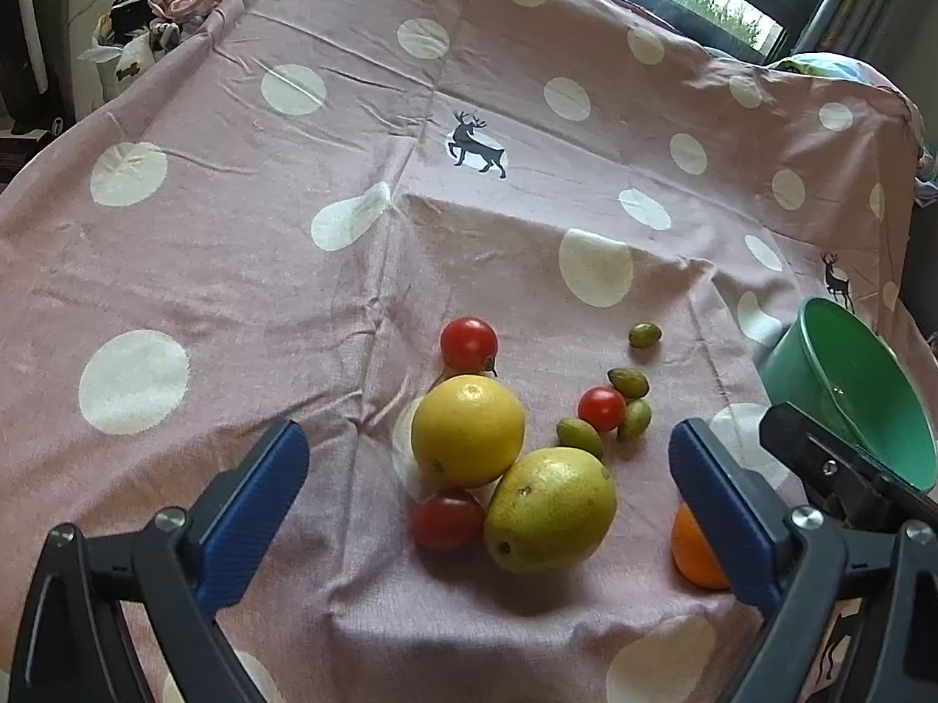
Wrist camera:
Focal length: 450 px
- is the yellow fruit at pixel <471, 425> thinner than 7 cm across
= Yes
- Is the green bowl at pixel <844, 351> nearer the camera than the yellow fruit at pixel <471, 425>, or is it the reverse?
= yellow fruit
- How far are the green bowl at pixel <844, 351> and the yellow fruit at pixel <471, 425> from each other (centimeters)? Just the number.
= 38.8
